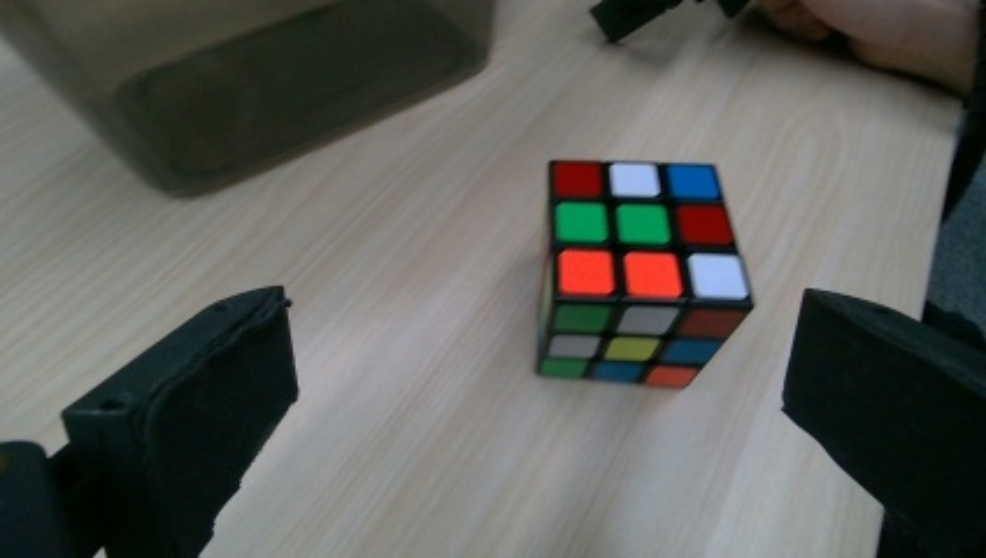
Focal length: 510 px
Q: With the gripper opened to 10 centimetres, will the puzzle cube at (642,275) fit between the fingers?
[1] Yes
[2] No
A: 1
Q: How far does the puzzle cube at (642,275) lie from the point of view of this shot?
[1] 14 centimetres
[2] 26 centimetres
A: 1
